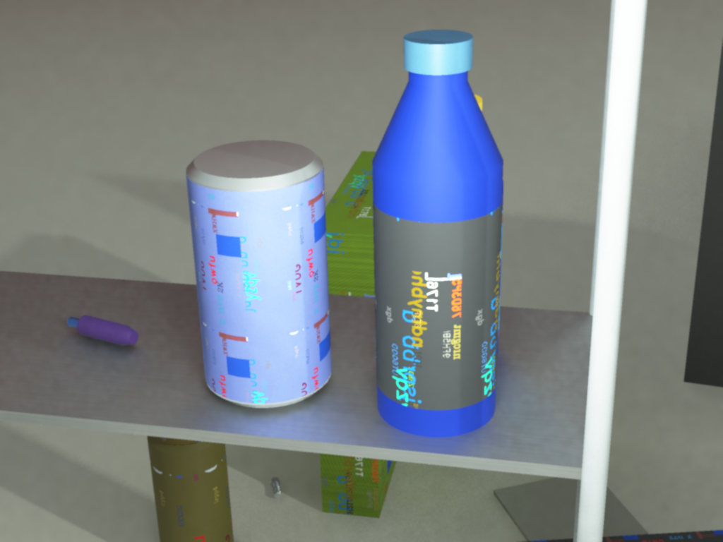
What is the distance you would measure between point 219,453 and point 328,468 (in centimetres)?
12.5

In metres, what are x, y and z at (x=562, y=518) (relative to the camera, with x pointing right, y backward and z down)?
(0.178, -0.959, 0.219)

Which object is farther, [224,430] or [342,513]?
[342,513]

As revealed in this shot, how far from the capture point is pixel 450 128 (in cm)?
46.5

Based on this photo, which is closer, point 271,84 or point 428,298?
point 428,298

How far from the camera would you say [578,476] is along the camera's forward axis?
49.4cm

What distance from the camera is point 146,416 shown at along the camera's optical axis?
1.775ft

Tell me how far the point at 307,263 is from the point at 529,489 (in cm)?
55.2

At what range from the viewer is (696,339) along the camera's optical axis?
100.9 cm

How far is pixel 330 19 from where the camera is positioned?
3.022 metres

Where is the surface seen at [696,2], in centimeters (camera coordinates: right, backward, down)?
(96.4, -312.0, -77.3)

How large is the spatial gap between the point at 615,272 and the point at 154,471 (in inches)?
20.95

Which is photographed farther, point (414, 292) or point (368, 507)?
point (368, 507)

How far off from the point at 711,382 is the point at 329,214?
15.97 inches

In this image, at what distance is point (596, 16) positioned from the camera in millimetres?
2971

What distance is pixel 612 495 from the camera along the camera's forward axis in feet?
3.243

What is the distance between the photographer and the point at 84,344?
612 mm
